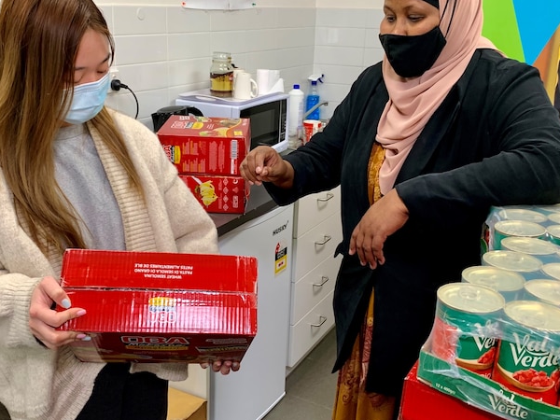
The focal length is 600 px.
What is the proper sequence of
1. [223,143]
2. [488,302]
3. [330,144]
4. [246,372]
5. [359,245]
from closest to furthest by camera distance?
[488,302] → [359,245] → [330,144] → [223,143] → [246,372]

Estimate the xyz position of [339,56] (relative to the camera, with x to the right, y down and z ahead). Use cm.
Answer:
(34, -89, 348)

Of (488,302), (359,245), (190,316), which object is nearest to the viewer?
(488,302)

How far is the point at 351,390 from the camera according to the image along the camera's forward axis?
1518 mm

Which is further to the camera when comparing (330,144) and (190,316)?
(330,144)

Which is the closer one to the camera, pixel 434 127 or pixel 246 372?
pixel 434 127

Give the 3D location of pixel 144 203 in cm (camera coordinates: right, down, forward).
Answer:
(-28, -1, 124)

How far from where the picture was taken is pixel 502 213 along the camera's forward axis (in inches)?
42.7

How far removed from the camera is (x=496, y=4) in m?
2.70

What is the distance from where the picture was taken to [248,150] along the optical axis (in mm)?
2099

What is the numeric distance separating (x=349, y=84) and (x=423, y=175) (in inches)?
94.0

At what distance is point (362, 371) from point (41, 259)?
802mm

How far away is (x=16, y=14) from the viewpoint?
1076 mm

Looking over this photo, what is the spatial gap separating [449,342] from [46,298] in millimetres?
652

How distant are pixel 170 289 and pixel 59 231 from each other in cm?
27

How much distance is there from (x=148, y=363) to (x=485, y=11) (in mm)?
2269

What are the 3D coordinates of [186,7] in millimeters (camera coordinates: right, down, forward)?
(-383, -824, 2468)

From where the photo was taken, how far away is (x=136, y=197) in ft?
4.04

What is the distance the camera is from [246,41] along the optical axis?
291 centimetres

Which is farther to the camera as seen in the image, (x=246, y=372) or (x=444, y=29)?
(x=246, y=372)

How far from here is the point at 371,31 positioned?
10.9 feet

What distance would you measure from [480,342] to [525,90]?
2.18 feet

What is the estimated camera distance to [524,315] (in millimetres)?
745
